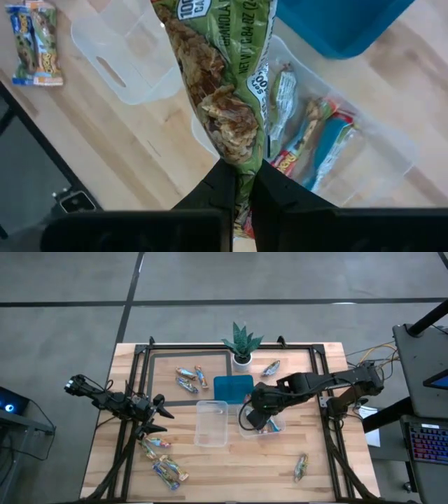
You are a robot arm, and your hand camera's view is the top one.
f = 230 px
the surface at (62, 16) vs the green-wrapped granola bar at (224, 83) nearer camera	green-wrapped granola bar at (224, 83)
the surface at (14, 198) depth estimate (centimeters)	44.3
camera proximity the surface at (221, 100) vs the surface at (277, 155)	surface at (221, 100)
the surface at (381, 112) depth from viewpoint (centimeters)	28.1
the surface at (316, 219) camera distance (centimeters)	4.4
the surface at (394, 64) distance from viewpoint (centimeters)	27.2
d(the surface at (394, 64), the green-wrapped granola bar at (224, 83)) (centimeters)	29.2
